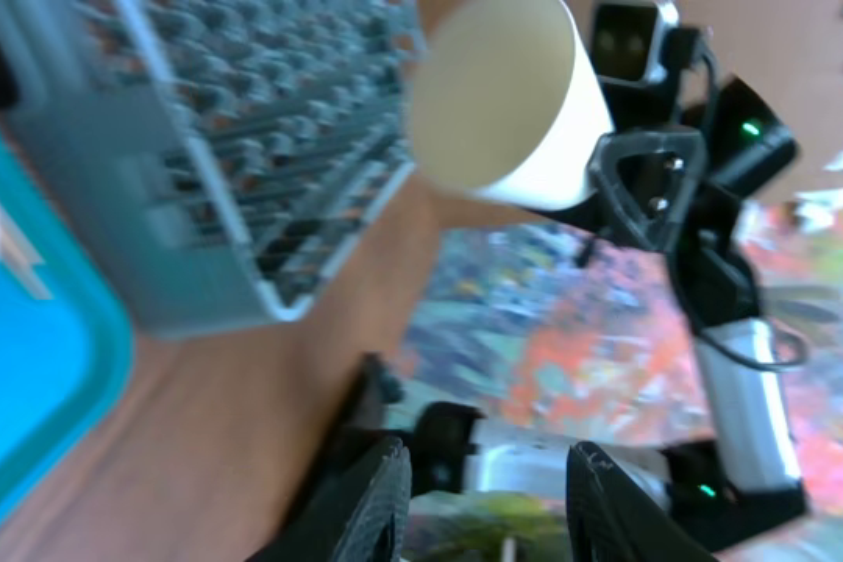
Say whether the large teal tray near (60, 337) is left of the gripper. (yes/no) Yes.
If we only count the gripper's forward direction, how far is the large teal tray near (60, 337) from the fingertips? Looks like 0.177 m.
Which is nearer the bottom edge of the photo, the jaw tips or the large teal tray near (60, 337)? The jaw tips are closer to the bottom edge than the large teal tray near (60, 337).
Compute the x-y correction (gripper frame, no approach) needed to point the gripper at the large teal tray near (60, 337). Go 0.250 m left and 0.085 m down.
